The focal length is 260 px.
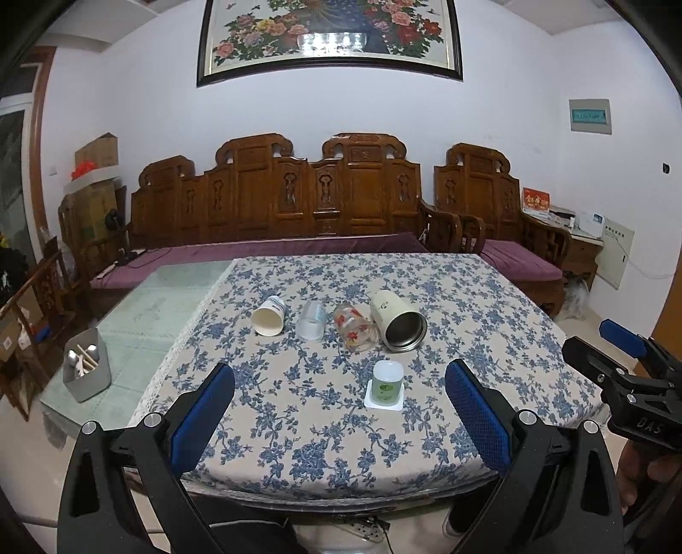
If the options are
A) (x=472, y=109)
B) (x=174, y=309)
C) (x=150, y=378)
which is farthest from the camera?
(x=472, y=109)

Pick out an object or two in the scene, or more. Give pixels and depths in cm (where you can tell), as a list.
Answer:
- clear plastic cup (311, 321)
- grey utensil holder (86, 370)
- carved wooden sofa (299, 200): 153.1 cm
- cream steel tumbler (397, 321)
- flowered glass (354, 327)
- paper cup (269, 316): 53.6 cm

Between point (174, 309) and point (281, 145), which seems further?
point (281, 145)

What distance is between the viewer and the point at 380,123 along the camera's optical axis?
139.8 cm

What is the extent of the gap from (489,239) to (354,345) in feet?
4.838

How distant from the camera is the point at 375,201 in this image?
1543 mm

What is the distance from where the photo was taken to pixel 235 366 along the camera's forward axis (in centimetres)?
46.4

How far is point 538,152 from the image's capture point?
1.400 metres

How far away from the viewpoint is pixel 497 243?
1462 millimetres

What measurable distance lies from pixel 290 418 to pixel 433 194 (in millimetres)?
1631

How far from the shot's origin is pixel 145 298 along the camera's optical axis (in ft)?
2.302

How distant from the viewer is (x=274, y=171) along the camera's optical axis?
1.481 meters

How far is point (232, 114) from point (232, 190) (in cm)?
54.1

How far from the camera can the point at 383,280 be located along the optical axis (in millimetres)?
786

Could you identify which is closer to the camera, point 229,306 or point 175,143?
point 229,306

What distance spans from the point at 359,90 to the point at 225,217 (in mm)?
1191

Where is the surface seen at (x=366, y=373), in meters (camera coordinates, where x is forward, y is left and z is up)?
(0.456, -0.047, -0.151)

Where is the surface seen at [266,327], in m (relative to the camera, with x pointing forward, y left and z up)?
(0.545, 0.160, -0.080)
